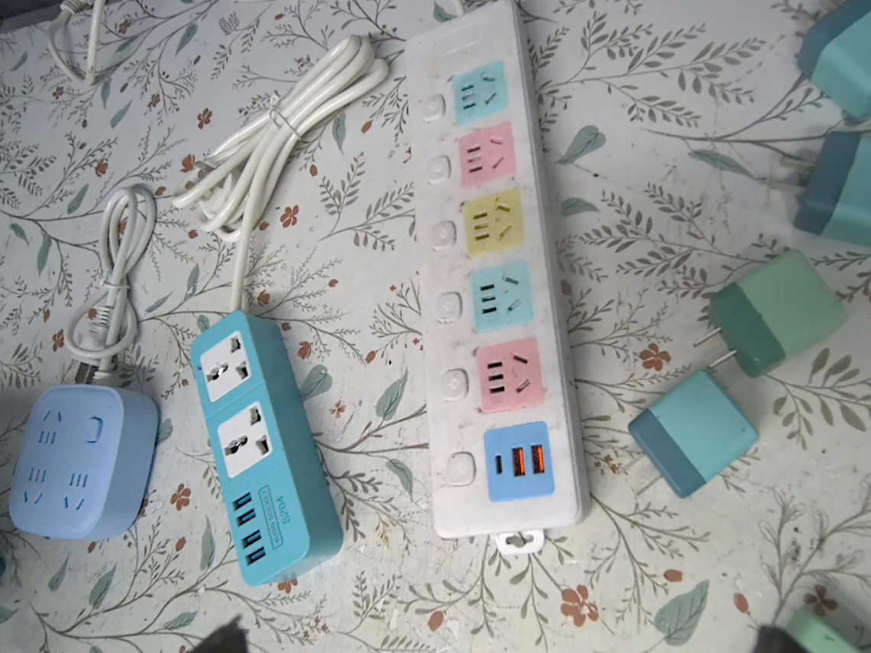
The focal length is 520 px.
[request] If a tool must reach the teal power strip at (265,445) from the side not facing the long white strip at (499,271), is that right or left, from the camera's view?
[reply] left
[request] If the teal power strip at (265,445)'s image x-coordinate (increasing rightward) were mistakenly reported using the long white strip at (499,271)'s, would the value be too small or too large?
[reply] too large
